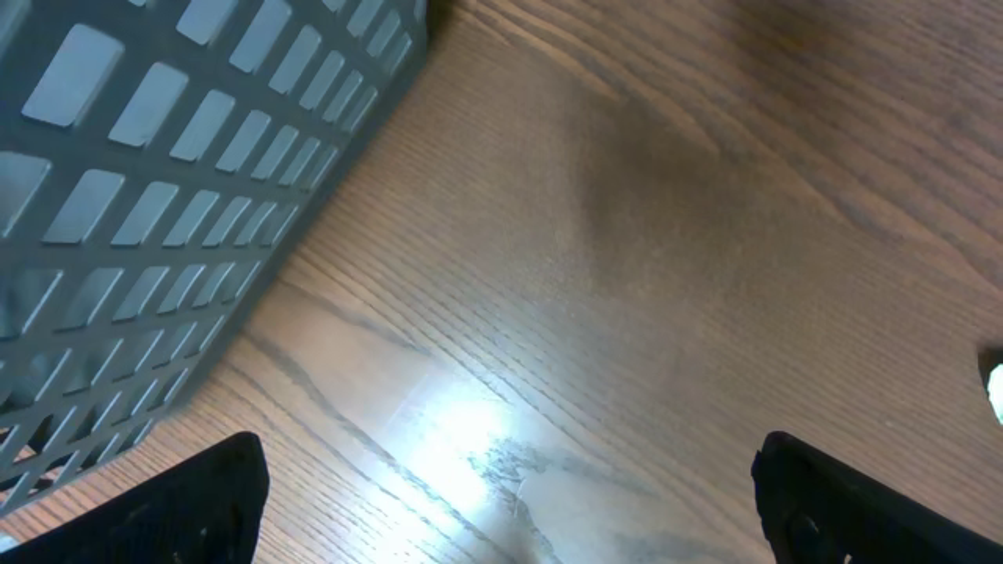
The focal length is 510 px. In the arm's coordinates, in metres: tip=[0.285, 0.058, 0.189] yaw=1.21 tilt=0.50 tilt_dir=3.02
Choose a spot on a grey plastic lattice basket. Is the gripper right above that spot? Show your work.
Grey plastic lattice basket: pixel (190, 108)
Where the gripper would land: (547, 352)
Gap right in the picture ≈ -0.107 m
Gap up in the picture ≈ 0.090 m
Picture right, in the arm's axes = (cos(yaw), sin(yaw)) = (cos(1.21), sin(1.21)) = (0.353, 0.936)
Picture up, in the arm's axes = (-sin(yaw), cos(yaw)) = (-0.936, 0.353)
Move = gap right × picture right + gap up × picture up = -0.107 × (0.353, 0.936) + 0.090 × (-0.936, 0.353) = (-0.122, -0.068) m
New position = tip + move = (0.285, 0.058) + (-0.122, -0.068) = (0.163, -0.010) m
Distance to move = √((-0.122)² + (-0.068)²) = 0.140 m
Lined up (within 0.02 m)? 0.140 ≥ 0.02, so no
